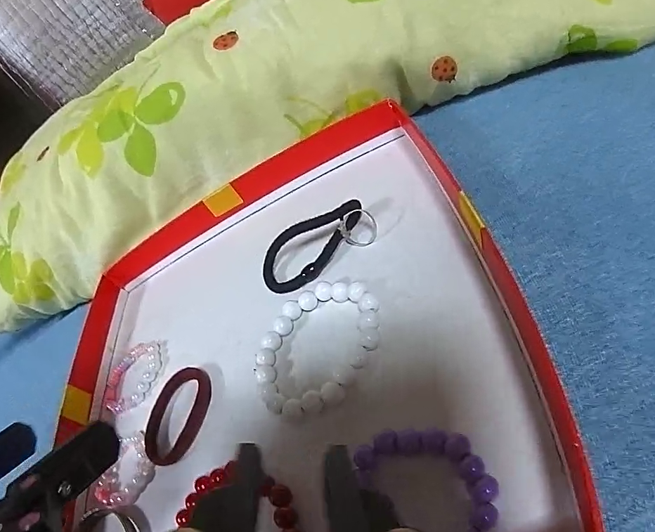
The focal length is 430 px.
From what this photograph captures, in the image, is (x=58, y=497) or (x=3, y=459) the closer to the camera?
(x=58, y=497)

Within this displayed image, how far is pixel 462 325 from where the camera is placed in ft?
0.56

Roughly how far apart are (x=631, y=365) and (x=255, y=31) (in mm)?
284

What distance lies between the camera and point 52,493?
0.341ft

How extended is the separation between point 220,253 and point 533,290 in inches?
8.02

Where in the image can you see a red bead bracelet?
(280,523)

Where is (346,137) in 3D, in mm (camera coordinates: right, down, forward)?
(13, -86, 280)

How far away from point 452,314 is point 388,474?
2.79 inches

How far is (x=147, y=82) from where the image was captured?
11.49 inches

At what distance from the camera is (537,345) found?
12.8 cm

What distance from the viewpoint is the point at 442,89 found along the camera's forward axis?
26.8 centimetres

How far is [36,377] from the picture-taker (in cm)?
35.7

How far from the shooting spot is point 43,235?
0.33m

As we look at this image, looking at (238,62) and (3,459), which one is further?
(238,62)

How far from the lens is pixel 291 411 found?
17.7 cm

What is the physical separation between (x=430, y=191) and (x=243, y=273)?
12.2cm

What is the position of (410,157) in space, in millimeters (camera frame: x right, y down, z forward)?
(51, -67, 258)

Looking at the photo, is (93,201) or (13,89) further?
(13,89)
